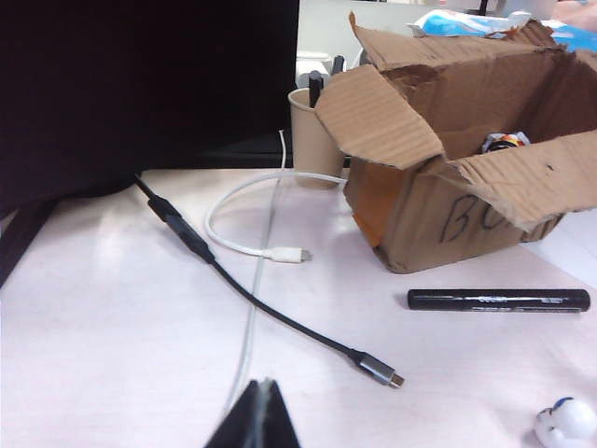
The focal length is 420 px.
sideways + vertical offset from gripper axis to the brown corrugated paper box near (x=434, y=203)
It's 9.8 cm to the right and 5.3 cm down.
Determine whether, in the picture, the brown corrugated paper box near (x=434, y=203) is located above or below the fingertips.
In the picture, the brown corrugated paper box near (x=434, y=203) is above the fingertips.
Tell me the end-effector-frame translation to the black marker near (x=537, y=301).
The fingertips will meet the black marker near (x=537, y=301) after a gripper-frame move of 18.2 cm to the right, 12.7 cm down and 19.1 cm forward.
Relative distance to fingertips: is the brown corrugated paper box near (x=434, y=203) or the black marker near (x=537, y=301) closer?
Should be the brown corrugated paper box.
